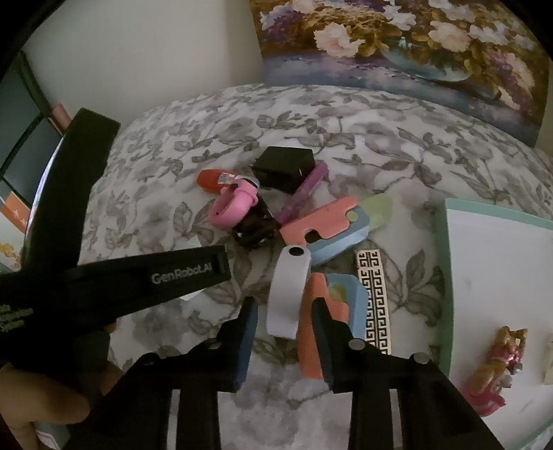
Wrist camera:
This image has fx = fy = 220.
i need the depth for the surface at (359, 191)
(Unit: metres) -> 0.198 metres
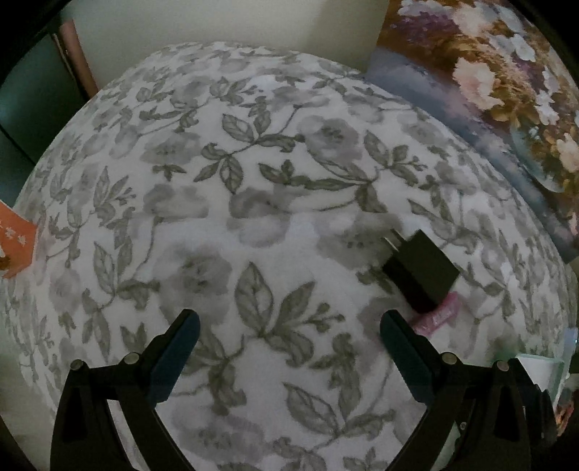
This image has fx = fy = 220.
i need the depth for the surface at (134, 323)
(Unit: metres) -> 0.139 metres
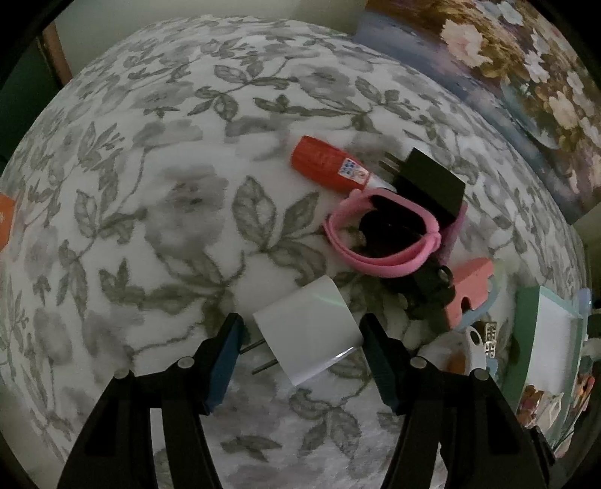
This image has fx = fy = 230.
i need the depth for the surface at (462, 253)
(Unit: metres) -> 0.154 metres
